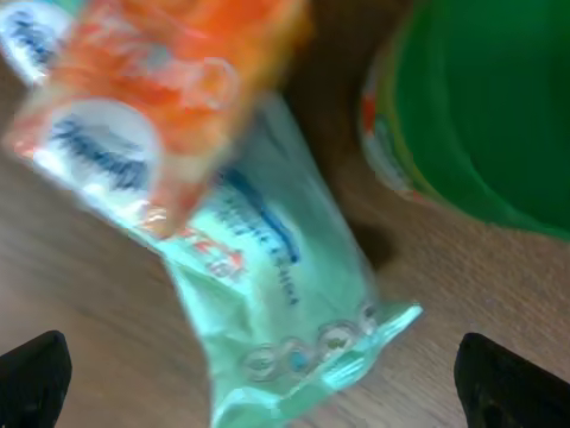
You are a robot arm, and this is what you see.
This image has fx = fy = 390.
Before approaching the green-lidded jar seen at 502,102, the arm must first move 1.6 inches to the right and 2.4 inches up.
